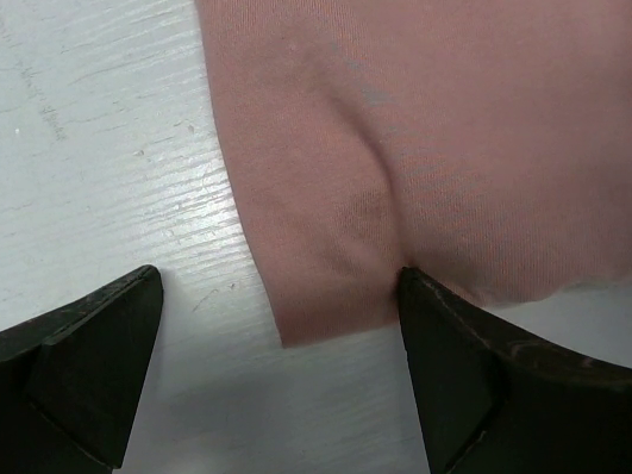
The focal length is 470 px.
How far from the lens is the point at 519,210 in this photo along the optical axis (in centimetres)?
14.6

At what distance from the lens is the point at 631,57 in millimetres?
155

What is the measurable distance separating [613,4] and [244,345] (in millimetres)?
167

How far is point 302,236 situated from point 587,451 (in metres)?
0.10

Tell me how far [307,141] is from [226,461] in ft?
0.35

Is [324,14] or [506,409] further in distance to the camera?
[324,14]

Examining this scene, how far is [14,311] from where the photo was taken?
14.9 cm

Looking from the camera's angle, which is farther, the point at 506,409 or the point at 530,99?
the point at 530,99

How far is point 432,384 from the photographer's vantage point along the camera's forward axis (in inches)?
4.46

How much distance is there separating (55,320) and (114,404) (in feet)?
0.09

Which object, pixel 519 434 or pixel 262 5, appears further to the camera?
pixel 262 5

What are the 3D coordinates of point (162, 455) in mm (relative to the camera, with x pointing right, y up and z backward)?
(-49, -70, -149)

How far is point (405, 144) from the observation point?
0.15 meters

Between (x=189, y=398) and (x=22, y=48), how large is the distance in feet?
0.43

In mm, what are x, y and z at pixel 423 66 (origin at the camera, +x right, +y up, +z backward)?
(35, 56, -153)

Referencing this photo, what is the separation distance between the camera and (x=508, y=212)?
0.14 meters

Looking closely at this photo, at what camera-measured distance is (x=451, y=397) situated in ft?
0.33

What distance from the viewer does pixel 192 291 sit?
0.499ft

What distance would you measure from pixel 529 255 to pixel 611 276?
0.03 m

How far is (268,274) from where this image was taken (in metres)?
0.14

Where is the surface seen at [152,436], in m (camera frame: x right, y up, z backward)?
(-0.053, -0.064, -0.149)
